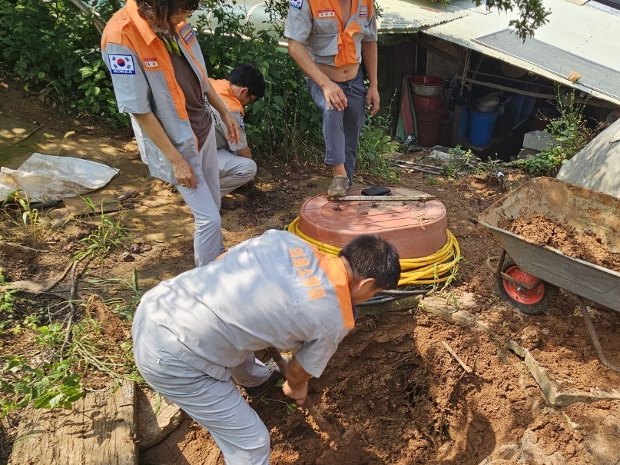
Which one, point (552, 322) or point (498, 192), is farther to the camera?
point (498, 192)

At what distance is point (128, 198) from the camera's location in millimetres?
4772

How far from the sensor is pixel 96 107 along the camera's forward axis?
5696 mm

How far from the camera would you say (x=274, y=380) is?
316cm

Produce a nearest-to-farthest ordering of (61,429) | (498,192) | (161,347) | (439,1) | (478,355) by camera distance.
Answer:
1. (161,347)
2. (61,429)
3. (478,355)
4. (498,192)
5. (439,1)

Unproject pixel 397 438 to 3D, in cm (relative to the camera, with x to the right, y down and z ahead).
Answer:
(59, 139, 311)

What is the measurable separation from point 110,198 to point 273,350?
103 inches

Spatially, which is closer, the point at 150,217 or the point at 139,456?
the point at 139,456

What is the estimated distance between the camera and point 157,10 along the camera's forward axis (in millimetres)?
2846

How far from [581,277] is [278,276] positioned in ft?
6.32

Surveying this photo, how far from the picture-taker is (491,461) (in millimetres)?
2381

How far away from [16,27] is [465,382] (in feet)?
19.2

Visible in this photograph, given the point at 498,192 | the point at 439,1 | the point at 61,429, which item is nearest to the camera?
the point at 61,429

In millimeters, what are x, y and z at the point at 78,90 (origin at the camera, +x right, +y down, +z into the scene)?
(-2448, -1491, 6032)

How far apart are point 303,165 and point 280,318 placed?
3.71m

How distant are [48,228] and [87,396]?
190cm

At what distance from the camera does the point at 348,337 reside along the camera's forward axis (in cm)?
341

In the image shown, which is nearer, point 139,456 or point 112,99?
point 139,456

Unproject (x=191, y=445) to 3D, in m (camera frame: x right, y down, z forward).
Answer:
(-0.66, 1.23, 2.82)

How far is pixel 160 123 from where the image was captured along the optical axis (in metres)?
3.13

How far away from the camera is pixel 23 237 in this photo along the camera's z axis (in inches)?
159

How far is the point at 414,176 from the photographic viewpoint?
237 inches

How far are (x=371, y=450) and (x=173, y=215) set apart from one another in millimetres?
2685
